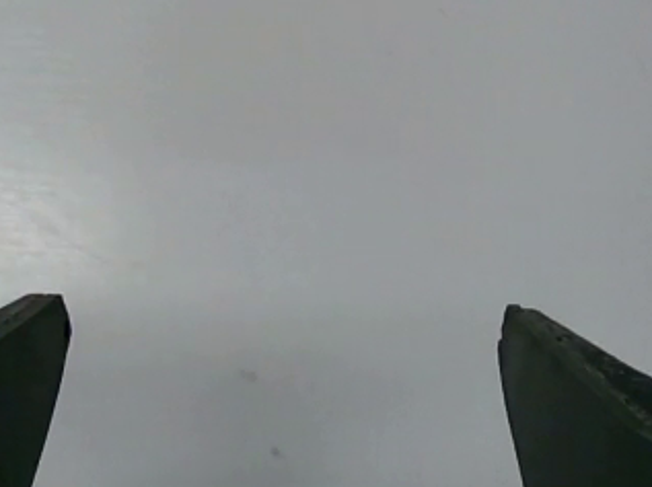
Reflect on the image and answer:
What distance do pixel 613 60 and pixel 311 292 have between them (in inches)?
9.06

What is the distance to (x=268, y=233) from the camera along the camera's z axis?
1.330ft

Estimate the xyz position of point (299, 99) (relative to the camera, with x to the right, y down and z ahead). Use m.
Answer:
(-0.014, -0.074, 0.414)

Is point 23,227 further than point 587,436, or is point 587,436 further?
point 23,227

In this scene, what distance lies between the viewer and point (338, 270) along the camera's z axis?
1.364 ft

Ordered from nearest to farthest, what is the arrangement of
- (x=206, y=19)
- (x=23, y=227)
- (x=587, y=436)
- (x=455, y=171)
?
(x=587, y=436) < (x=23, y=227) < (x=206, y=19) < (x=455, y=171)

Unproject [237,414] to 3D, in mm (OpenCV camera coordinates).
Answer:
(-43, 83, 396)

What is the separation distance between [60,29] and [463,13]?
0.704 feet

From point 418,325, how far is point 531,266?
0.076 metres

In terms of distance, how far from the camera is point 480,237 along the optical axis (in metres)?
0.442

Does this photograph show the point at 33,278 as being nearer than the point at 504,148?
Yes

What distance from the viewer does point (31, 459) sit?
136 mm

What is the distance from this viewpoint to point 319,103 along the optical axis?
1.368ft

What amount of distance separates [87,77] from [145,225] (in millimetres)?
76

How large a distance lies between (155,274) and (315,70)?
13.3 centimetres

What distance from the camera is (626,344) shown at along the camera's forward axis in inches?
18.39

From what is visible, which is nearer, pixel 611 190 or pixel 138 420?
pixel 138 420

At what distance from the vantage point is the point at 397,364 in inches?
16.66

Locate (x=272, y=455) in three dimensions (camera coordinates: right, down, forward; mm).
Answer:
(-26, 104, 401)

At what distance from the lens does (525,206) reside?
0.451m

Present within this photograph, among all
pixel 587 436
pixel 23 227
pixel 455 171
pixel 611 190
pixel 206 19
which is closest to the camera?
pixel 587 436

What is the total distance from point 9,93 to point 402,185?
0.200 meters

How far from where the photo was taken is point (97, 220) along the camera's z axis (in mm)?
380
